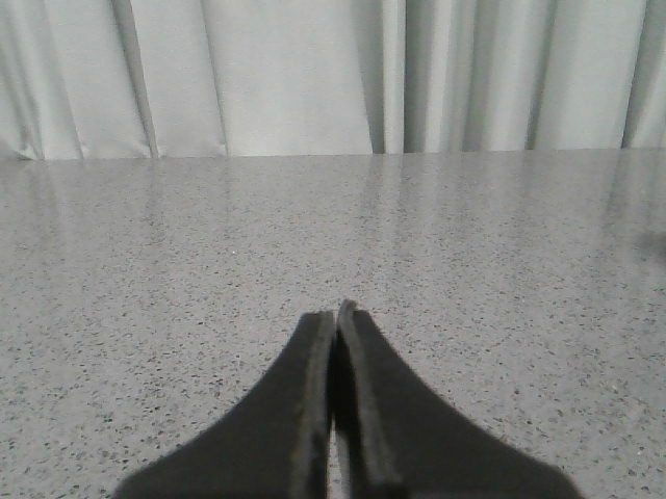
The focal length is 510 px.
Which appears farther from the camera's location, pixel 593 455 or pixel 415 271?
pixel 415 271

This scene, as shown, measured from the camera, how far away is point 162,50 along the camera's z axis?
23.86 inches

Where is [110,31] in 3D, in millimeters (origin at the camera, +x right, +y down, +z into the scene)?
(-259, -226, 598)

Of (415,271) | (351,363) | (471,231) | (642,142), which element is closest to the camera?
(351,363)

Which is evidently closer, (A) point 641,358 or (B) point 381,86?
(A) point 641,358

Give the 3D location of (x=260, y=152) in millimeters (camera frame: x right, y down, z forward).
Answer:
(-97, -98, 677)

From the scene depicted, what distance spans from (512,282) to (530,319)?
1.83 inches

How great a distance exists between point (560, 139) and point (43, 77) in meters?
0.68

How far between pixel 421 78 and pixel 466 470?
649mm

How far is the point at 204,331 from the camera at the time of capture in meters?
0.29

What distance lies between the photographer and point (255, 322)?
298 millimetres

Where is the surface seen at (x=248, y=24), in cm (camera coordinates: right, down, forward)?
(-10.4, -24.6, 62.5)

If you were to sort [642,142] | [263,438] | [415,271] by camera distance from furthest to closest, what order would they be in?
[642,142] → [415,271] → [263,438]

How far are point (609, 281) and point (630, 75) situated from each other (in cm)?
45.3

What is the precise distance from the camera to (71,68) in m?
0.61

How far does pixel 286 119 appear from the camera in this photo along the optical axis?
0.66 metres

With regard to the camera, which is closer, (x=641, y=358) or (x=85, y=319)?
(x=641, y=358)

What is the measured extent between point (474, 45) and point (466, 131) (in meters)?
0.11

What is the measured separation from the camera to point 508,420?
224 mm

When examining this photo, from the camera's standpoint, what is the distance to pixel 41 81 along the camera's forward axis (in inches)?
24.43

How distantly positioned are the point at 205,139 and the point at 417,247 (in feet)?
1.21

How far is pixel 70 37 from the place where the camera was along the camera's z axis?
23.41 inches

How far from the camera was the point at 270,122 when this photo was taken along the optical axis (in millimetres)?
662
